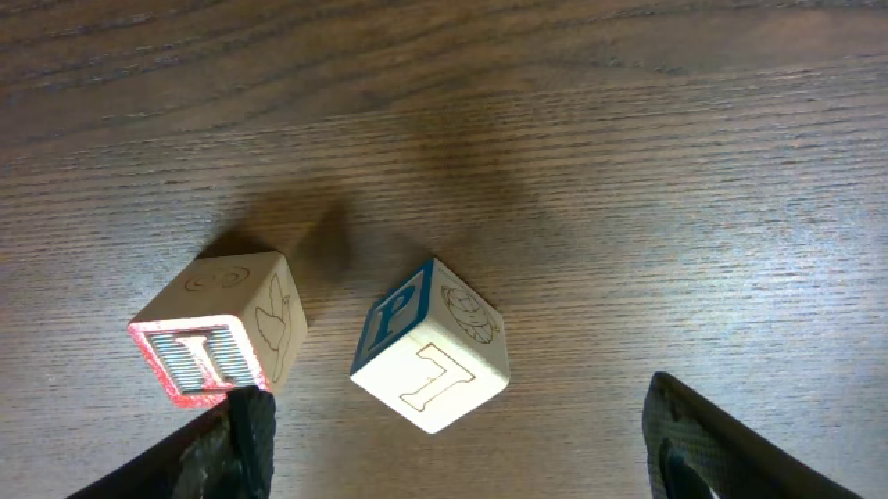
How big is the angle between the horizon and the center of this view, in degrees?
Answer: 60
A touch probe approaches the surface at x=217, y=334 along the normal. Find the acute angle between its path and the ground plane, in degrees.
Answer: 89
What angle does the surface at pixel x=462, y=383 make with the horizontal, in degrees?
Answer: 1
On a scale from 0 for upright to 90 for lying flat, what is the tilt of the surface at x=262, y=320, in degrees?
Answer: 1
